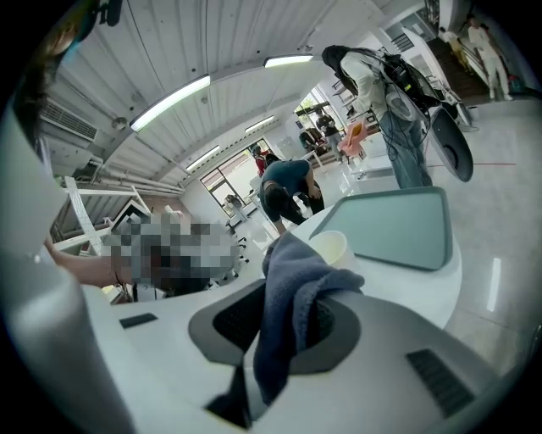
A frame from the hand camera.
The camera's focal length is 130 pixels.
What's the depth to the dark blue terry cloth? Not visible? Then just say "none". roughly 0.08 m
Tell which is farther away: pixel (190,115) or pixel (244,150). pixel (244,150)
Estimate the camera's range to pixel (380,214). roughly 0.28 m
